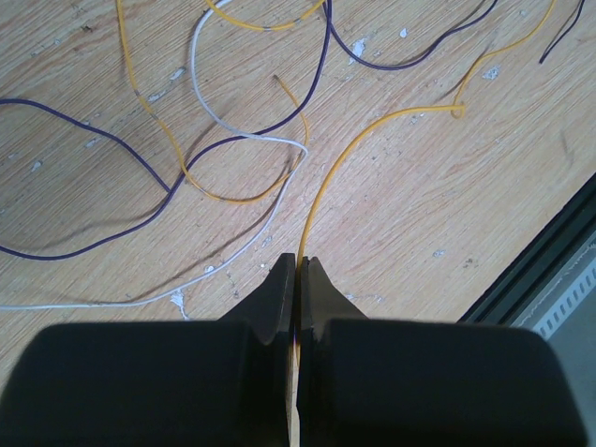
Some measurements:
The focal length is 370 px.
[request] Tell me the distance from the viewpoint to the point at (516,107).
A) 6.5 cm
B) 28.6 cm
C) 3.1 cm
D) 13.7 cm
[reply] B) 28.6 cm
[request] Tell me the distance from the viewpoint to the point at (151,290).
A) 46.7 cm
B) 31.3 cm
C) 69.7 cm
D) 21.0 cm
[reply] D) 21.0 cm
[request] Tell me the distance from the viewpoint to the point at (275,97).
A) 20.7 cm
B) 12.6 cm
[reply] A) 20.7 cm
[request] Tell me the distance from the viewpoint to the point at (29,94).
A) 36.4 cm
B) 10.7 cm
C) 24.2 cm
D) 16.1 cm
[reply] D) 16.1 cm
[request] Tell me the distance from the viewpoint to the point at (558,212).
A) 53.1 cm
B) 35.3 cm
C) 79.8 cm
[reply] B) 35.3 cm
[request] Tell me the distance from the viewpoint to the point at (486,65).
A) 11.9 cm
B) 57.3 cm
C) 26.1 cm
D) 125.7 cm
[reply] C) 26.1 cm
[request] At what distance from the camera does the point at (119,315) appear?
A) 20.6 cm
B) 10.2 cm
C) 2.5 cm
D) 5.0 cm
[reply] A) 20.6 cm
